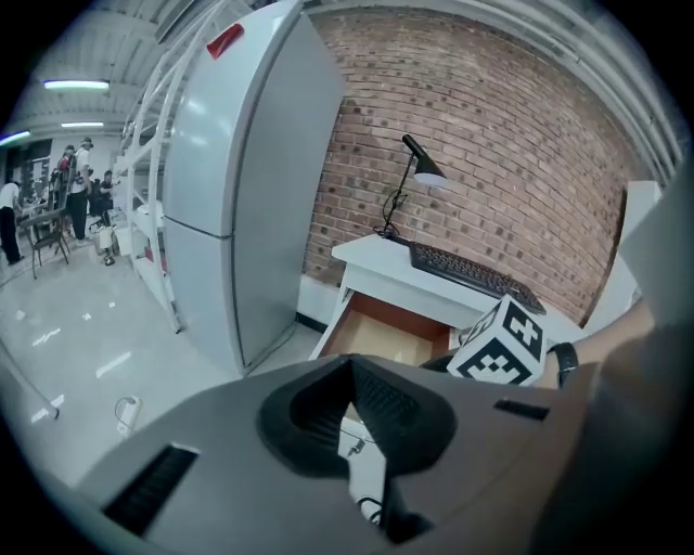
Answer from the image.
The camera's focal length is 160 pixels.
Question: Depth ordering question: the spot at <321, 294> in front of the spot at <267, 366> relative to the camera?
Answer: Nope.

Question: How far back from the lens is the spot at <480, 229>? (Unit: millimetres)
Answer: 673 mm.

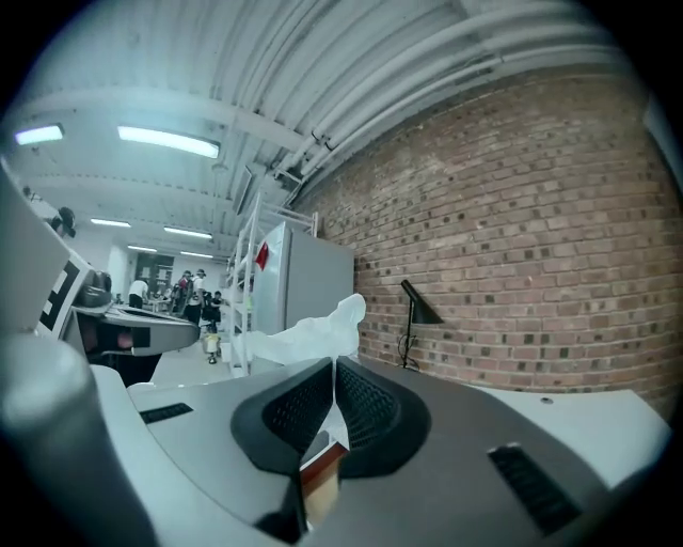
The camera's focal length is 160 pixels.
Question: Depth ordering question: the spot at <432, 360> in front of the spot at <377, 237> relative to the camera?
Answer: Yep.

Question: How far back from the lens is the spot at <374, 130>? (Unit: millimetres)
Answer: 1103 mm.

